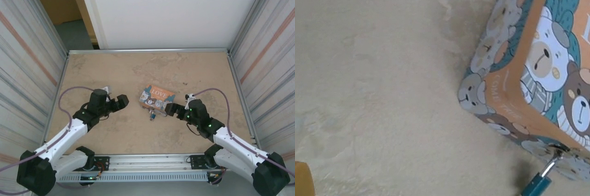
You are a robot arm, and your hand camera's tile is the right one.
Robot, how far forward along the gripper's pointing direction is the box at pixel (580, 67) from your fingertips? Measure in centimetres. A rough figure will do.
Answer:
Approximately 15cm
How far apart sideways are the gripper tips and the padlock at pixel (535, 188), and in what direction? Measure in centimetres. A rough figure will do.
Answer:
Right 7cm
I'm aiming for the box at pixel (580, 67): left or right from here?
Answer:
Right
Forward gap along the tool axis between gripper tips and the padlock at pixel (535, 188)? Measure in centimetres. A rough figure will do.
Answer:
Approximately 12cm
